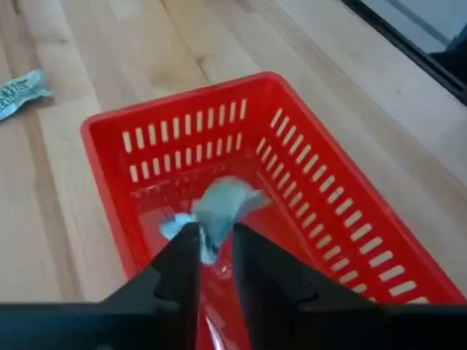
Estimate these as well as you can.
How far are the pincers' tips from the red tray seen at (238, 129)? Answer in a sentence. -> Right now, the red tray is 4.2 inches from the gripper tips.
